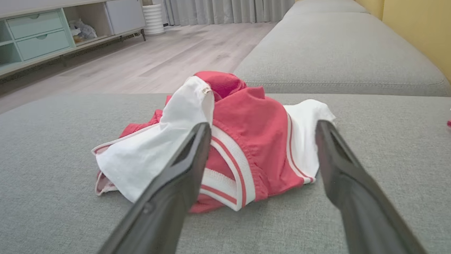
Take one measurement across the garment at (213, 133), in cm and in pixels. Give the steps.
Physical size ~ 14.0 cm
Endpoints: (200, 211), (224, 73)
Apparent size = sqrt((224 - 200)**2 + (211 - 73)**2) = 140 px
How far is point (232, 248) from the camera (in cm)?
20.4
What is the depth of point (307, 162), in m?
0.271
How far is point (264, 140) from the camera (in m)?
0.240
